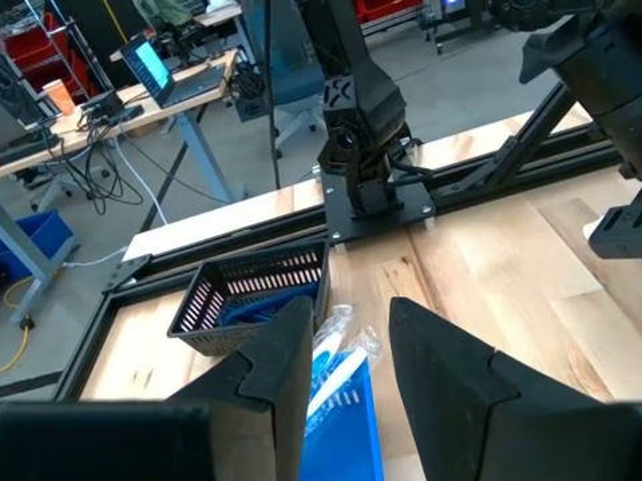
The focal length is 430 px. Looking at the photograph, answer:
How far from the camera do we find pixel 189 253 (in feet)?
1.961

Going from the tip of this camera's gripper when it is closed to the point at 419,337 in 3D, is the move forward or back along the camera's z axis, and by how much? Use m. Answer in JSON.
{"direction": "back", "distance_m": 0.027}

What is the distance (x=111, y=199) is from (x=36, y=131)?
4.640 feet

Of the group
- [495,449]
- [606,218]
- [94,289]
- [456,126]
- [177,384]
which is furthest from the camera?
[456,126]

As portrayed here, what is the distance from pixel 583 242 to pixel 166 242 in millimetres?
557

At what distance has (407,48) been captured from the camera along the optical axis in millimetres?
4001

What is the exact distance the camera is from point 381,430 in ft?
1.087

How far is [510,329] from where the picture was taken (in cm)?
36.7

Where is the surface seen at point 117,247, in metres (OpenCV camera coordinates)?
(-1.255, 0.046, 2.633)

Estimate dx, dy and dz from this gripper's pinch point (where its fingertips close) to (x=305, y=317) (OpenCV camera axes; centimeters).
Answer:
(-1.2, -0.4, -1.6)

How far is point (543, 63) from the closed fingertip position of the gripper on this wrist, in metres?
0.283

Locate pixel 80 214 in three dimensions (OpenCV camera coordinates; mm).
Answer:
(-1802, -195, 3202)

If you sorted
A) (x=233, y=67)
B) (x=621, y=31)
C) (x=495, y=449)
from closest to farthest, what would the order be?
(x=495, y=449)
(x=621, y=31)
(x=233, y=67)

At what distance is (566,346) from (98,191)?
3.272 metres

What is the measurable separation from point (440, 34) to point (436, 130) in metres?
1.858

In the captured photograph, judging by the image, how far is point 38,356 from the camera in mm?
1997

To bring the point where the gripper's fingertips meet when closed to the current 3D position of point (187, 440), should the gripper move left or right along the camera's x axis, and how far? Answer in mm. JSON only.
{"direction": "left", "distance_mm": 19}

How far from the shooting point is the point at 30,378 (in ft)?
6.161

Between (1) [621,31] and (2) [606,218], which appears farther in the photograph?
(2) [606,218]

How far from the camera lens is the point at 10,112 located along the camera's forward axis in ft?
6.148

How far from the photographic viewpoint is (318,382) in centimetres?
31.1

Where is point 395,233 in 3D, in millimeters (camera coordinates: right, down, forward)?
(88, -9, 519)

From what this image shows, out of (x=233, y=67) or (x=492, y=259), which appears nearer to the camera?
(x=492, y=259)

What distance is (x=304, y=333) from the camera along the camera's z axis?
8.5 cm

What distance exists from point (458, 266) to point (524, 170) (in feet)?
0.534

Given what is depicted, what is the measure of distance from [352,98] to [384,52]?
4069 millimetres

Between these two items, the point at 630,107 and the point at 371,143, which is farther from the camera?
the point at 371,143
